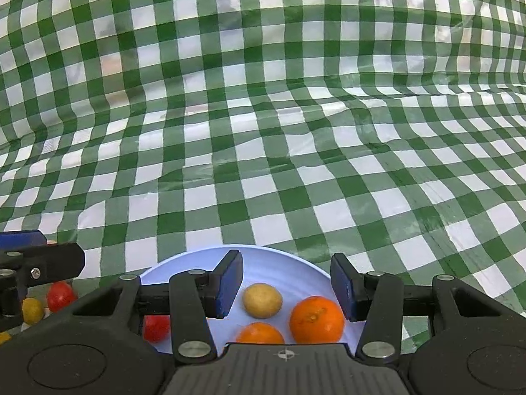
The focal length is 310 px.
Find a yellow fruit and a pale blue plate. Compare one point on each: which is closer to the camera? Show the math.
Yellow fruit: pixel (263, 300), depth ≈ 20.9 cm
Pale blue plate: pixel (290, 261), depth ≈ 23.1 cm
Compare the depths: 20.9 < 23.1
Answer: yellow fruit
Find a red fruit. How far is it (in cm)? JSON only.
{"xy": [156, 327], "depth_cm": 18.9}
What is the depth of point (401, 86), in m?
0.494
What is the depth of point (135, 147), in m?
0.365
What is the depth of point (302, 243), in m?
0.271
